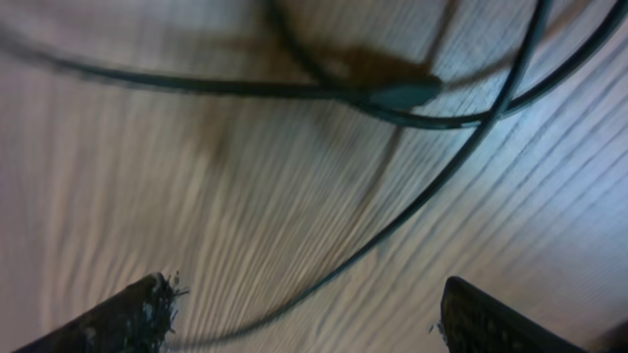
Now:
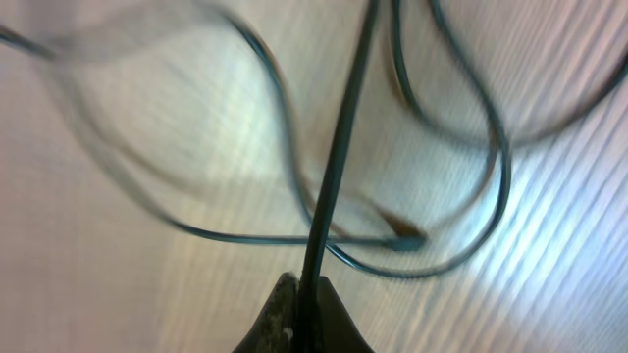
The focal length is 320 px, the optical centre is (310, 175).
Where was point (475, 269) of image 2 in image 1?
[530, 128]
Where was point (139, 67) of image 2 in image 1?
out of view
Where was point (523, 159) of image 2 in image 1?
out of view
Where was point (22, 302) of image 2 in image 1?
out of view
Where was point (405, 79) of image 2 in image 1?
out of view
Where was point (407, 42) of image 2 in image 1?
out of view
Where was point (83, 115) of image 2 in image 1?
out of view
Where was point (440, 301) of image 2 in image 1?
[463, 176]
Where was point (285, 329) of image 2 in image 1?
on the gripper
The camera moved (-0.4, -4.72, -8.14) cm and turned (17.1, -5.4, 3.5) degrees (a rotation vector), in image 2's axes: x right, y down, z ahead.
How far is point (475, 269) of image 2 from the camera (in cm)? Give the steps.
Same point in image 1: (530, 128)
Lens distortion: small
Corrected for the turn = (530, 128) rotated by (-17.1, 5.4, -3.5) degrees = (576, 209)
Shift in x = 576 − 475 = 101 px
Pixels from centre = 576 − 310 = 266 px
Depth = (focal length × move right − pixels from centre × move ahead) ÷ shift = (320 × (-0.4) − 266 × (-8.14)) ÷ 101 = (-128 − (-2165.24)) ÷ 101 = 2037.24 ÷ 101 = 20.2 cm
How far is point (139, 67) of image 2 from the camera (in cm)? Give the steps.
Same point in image 1: out of view, so can't triangulate
Depth by eye ≈ 17.9 cm
